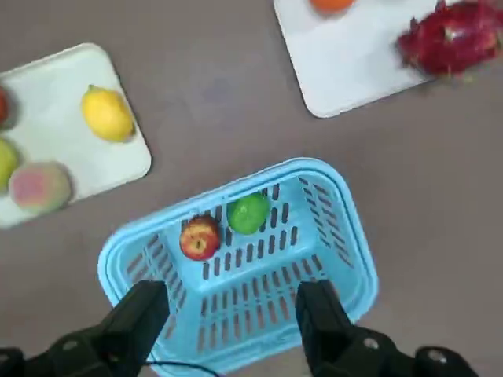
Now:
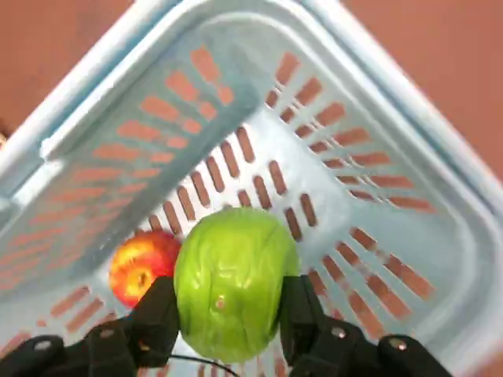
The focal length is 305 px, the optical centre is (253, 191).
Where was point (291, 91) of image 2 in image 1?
[316, 192]
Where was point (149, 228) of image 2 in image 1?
[203, 214]
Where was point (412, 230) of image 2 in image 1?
[341, 270]
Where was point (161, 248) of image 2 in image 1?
[215, 232]
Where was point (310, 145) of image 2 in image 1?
[310, 207]
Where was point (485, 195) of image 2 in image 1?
[368, 270]
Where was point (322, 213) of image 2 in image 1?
[300, 240]
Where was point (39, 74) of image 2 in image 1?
[175, 104]
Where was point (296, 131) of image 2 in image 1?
[306, 197]
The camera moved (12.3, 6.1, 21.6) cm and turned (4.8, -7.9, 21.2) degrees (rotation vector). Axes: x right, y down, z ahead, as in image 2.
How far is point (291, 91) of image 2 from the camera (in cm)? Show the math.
Match in image 1: (316, 192)
Lens distortion: small
With the camera's turn undone = (316, 192) rotated by (-4.8, 7.9, -21.2) degrees = (361, 186)
Parallax in y = 186 - 91 = 95 px
Pixels from centre = 186 - 191 = -5 px
Depth = (focal length * move down - pixels from centre * move ahead) / parallax = (305 * 6.1 - (-5) * 21.6) / 95 = (1860.5 - (-108)) / 95 = 1968.5 / 95 = 20.7 cm
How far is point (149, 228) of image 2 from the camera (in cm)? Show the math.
Match in image 1: (203, 214)
Lens distortion: small
With the camera's turn undone = (203, 214) rotated by (-4.8, 7.9, -21.2) degrees = (261, 248)
Parallax in x = 261 - 149 = 112 px
Pixels from centre = 261 - 253 = 8 px
Depth = (focal length * move right - pixels from centre * move ahead) / parallax = (305 * 12.3 - 8 * 21.6) / 112 = (3751.5 - 172.8) / 112 = 3578.7 / 112 = 32.0 cm
